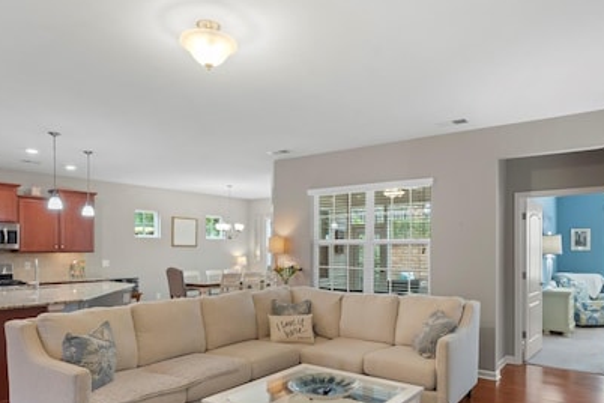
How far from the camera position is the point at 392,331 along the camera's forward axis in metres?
4.05

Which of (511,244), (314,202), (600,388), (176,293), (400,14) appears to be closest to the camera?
(400,14)

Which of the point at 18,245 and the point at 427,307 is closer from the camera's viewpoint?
the point at 427,307

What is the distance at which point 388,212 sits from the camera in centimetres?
543

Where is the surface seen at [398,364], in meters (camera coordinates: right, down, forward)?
(0.79, 1.33, 3.41)

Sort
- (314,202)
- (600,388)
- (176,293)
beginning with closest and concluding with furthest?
1. (600,388)
2. (314,202)
3. (176,293)

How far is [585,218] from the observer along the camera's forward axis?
7.90 metres

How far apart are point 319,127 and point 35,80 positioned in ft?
8.24

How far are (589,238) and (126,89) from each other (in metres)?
8.02

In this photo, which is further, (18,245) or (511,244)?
(18,245)

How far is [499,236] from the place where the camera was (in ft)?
15.1

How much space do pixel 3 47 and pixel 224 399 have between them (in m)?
2.59

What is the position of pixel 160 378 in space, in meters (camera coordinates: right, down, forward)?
(-0.96, 1.20, 2.93)

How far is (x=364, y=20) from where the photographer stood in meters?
2.53

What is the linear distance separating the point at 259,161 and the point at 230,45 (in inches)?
157

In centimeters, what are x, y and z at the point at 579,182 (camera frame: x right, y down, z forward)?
(297, -19, 456)

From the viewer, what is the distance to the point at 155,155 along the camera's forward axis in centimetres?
616

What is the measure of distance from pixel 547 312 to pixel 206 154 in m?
5.60

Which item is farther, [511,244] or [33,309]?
[511,244]

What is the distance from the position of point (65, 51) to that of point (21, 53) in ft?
0.94

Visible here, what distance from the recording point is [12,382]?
2865 mm

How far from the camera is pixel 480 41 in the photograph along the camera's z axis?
8.95 ft

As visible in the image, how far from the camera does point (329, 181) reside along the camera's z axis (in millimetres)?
5929
